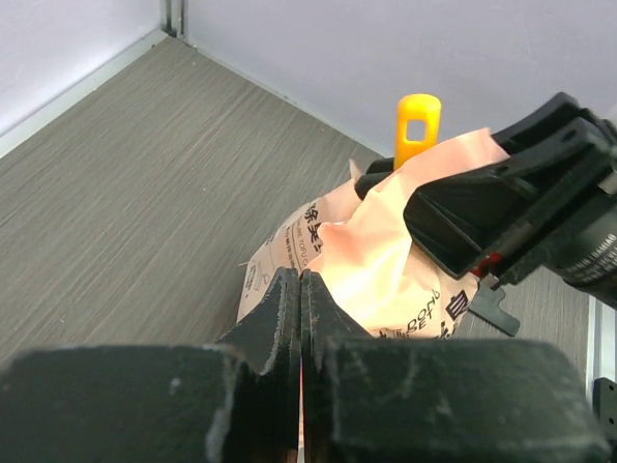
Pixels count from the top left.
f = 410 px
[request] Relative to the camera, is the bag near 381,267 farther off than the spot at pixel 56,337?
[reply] no
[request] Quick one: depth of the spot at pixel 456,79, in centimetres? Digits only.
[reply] 51.3
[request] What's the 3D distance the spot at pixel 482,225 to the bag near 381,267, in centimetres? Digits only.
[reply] 6.0
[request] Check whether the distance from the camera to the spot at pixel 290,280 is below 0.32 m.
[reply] yes
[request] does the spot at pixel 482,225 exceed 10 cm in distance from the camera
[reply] yes
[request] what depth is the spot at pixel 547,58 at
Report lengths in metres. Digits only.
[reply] 0.454
